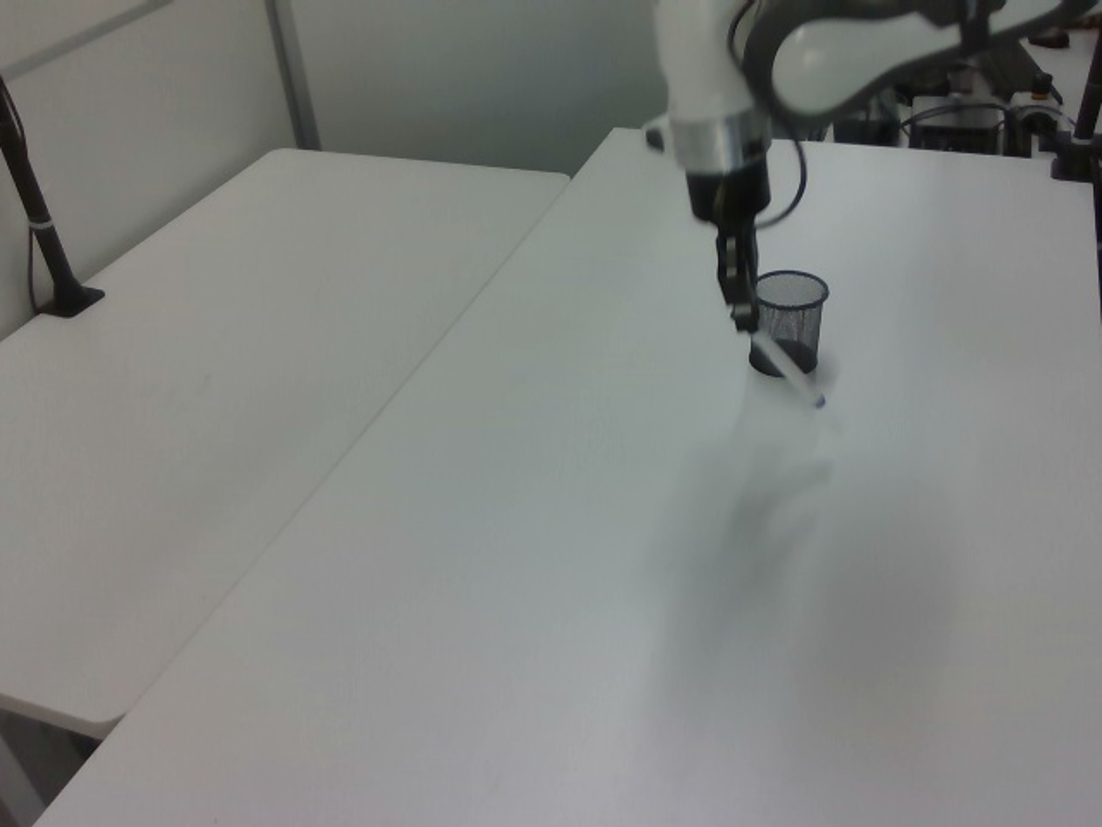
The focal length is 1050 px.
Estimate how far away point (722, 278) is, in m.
0.96
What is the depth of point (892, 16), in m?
0.76
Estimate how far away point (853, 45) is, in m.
0.77
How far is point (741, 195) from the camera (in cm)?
94.3
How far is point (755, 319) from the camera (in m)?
1.04
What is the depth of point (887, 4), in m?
0.76
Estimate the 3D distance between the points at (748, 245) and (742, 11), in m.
0.21
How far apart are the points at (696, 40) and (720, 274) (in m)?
0.21
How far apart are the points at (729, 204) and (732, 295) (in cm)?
9.4
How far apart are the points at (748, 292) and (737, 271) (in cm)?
3.4
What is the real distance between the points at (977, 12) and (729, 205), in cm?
26.3
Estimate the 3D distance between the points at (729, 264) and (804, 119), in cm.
17.9
